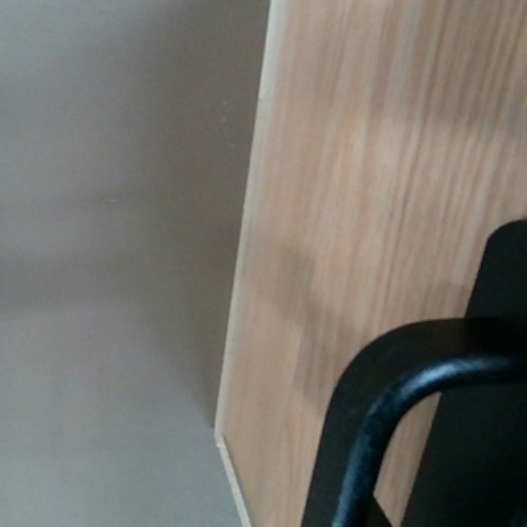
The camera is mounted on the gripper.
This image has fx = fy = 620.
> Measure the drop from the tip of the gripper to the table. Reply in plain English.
To bring its tips level with the table, the hand must descend 8.6 in.
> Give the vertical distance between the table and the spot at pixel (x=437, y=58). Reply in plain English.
Measured up from the table, the spot at pixel (x=437, y=58) is at 7.0 in.
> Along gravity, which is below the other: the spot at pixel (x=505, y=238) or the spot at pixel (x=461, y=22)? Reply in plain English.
The one that's lower is the spot at pixel (x=461, y=22).
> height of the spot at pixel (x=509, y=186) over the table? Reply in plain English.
Measured up from the table, the spot at pixel (x=509, y=186) is at 8.8 in.
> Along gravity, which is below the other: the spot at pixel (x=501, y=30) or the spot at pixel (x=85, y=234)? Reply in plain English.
The one that's lower is the spot at pixel (x=85, y=234).
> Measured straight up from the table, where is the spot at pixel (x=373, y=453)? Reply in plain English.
Relative to the table, the height of the spot at pixel (x=373, y=453) is 10.2 in.
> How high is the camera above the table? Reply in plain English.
The lens's height over the table is 13.6 in.
